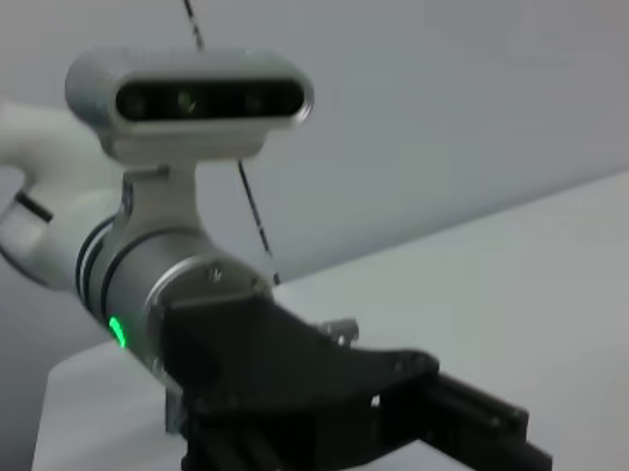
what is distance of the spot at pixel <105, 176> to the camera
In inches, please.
Approximately 20.0 in.

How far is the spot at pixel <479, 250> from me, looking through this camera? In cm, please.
Maybe 77.0 cm.

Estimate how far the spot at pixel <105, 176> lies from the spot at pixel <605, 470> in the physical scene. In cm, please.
About 26.8 cm, straight-line.

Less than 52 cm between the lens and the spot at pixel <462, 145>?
No.

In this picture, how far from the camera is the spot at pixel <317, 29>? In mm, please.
Roughly 800 mm from the viewpoint.

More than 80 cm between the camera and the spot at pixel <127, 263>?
No.

